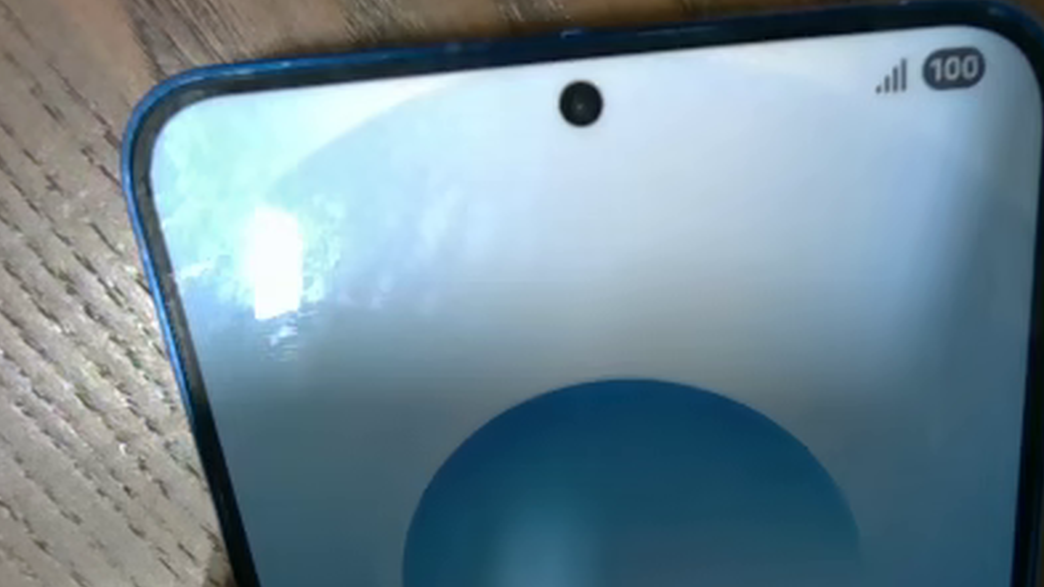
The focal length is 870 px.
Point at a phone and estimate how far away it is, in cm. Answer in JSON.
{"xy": [604, 285], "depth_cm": 7.5}
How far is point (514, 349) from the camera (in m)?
0.077
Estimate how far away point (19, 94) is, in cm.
7.5
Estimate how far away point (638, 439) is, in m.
0.080
